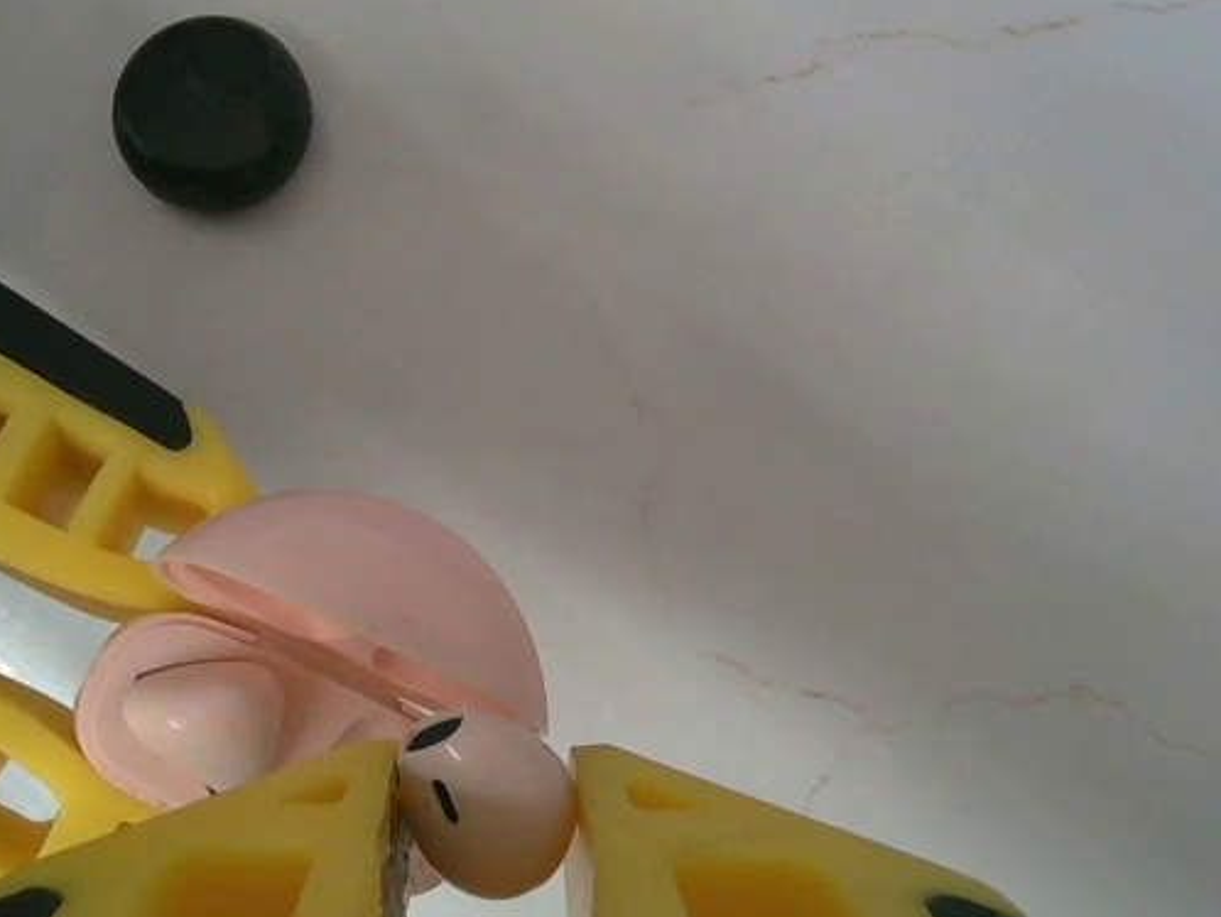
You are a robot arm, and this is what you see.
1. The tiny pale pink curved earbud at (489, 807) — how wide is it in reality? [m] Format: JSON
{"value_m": 0.017}
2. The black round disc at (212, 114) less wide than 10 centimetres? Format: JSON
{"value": true}
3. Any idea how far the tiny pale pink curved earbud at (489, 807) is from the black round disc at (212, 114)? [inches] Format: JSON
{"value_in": 7.9}
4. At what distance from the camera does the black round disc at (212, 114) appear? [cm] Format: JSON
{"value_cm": 23.2}
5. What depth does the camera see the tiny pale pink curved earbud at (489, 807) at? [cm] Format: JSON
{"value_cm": 7.9}
